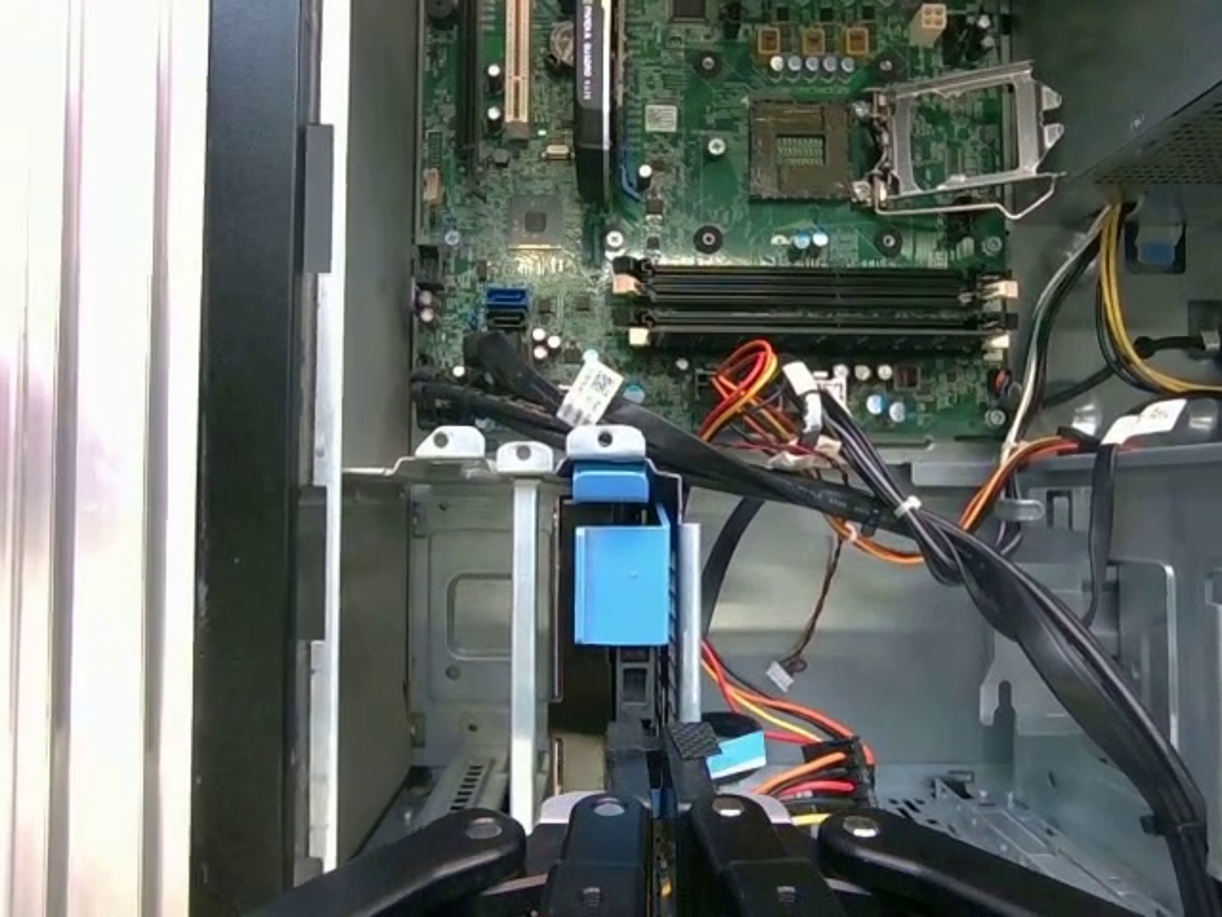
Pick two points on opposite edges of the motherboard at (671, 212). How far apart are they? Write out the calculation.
Real size ≈ 24.2 cm
Endpoints: (419, 204), (1004, 223)
Size in the image = √((1004 - 419)² + (223 - 204)²) = 585 px
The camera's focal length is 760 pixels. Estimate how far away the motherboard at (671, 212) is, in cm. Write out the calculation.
Distance = focal length × real size / size in the image = 760 × 24.2 / 585 = 31.4 cm
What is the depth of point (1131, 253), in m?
0.324
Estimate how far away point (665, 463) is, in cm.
24.2
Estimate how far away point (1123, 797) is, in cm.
25.1
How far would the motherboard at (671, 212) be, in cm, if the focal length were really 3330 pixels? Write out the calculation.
Distance = focal length × real size / size in the image = 3330 × 24.2 / 585 = 137.8 cm
